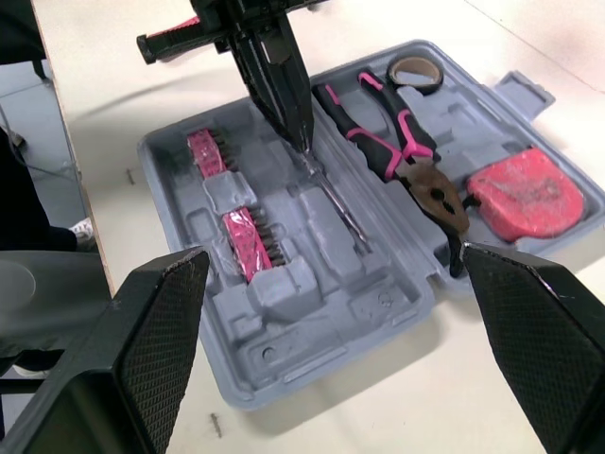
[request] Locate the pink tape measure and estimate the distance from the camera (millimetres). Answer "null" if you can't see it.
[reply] (524, 194), 219 mm
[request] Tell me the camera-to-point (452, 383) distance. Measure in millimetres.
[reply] ~188 mm.
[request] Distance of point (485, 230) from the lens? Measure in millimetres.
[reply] ~221 mm.
